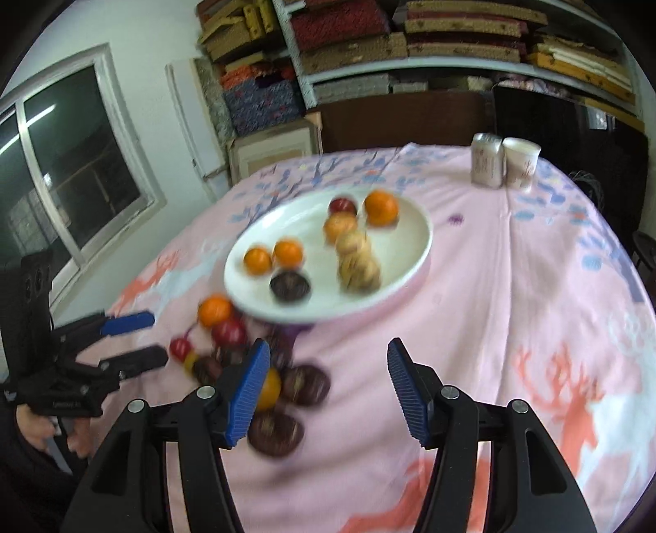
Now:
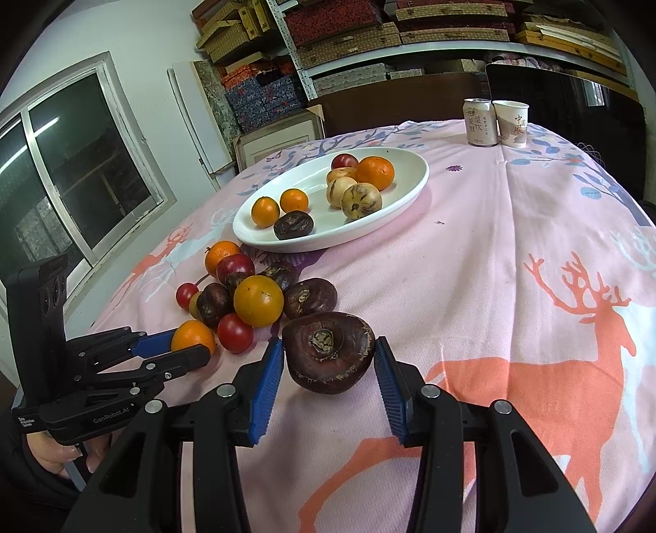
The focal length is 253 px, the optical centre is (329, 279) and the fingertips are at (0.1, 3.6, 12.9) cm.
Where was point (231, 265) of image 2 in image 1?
[224, 331]
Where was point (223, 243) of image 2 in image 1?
[216, 300]
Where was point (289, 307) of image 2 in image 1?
[285, 391]
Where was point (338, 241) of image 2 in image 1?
[334, 316]
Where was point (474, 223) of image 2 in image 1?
[471, 304]
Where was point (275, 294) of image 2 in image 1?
[271, 378]
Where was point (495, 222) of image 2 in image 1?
[492, 306]
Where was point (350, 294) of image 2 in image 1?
[343, 377]
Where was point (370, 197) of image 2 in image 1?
[369, 271]
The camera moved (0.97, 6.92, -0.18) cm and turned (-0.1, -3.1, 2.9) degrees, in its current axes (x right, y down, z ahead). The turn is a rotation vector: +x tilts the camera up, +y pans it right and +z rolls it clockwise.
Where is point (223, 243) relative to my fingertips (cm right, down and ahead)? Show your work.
Match in image 1: (216, 300)
Lens distortion: too large to triangulate
Estimated depth ~ 26.4 cm
Right of the camera ~ -11.9 cm
Down from the camera ~ -4.0 cm
Offset = (right, down, depth) - fingertips = (-11.9, -4.0, 26.4) - (0.1, 3.6, 12.9) = (-12.0, -7.6, 13.5) cm
Between the fingers? no
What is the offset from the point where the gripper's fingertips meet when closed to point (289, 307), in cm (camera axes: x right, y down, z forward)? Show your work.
Match in image 1: (285, 391)
Lens distortion: too large to triangulate
Estimated depth ~ 18.4 cm
Right of the camera = (x - centre x) * depth / focal length = (289 - 329) * 18.4 / 253 = -2.9 cm
Down from the camera = (y - centre y) * depth / focal length = (307 - 279) * 18.4 / 253 = 2.0 cm
Offset = (right, down, depth) - fingertips = (-2.9, 2.0, 18.4) - (0.1, 3.6, 12.9) = (-3.0, -1.6, 5.5) cm
Between the fingers? no
